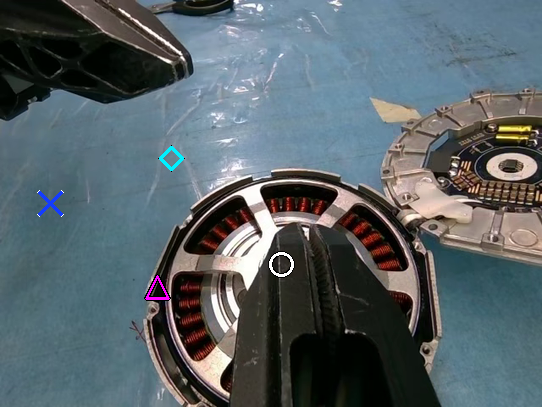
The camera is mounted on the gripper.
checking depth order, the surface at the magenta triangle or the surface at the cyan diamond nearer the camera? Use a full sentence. Weighing the surface at the magenta triangle against the surface at the cyan diamond for camera distance, the nearer is the surface at the magenta triangle.
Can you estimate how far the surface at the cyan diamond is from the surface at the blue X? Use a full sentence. Between the surface at the blue X and the surface at the cyan diamond, the distance is 2.8 in.
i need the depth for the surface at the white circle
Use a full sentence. The distance from the camera to the surface at the white circle is 2.9 in.
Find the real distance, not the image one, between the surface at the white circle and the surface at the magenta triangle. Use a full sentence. In the real scene, the surface at the white circle and the surface at the magenta triangle are separated by 2.3 in, point to point.
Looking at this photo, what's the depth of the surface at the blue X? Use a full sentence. The surface at the blue X appears at a camera distance of 7.2 in.
